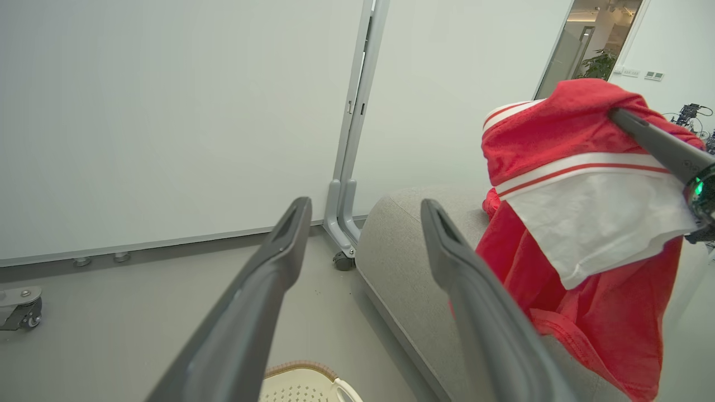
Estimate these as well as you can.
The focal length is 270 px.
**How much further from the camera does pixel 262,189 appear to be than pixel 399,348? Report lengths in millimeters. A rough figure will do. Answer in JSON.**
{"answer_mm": 138}

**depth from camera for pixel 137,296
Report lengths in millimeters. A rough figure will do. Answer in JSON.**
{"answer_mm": 645}

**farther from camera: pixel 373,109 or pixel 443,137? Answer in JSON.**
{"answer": "pixel 443,137"}

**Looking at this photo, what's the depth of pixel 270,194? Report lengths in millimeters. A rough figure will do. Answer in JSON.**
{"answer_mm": 830}

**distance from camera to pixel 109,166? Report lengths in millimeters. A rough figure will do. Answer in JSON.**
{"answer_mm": 586}

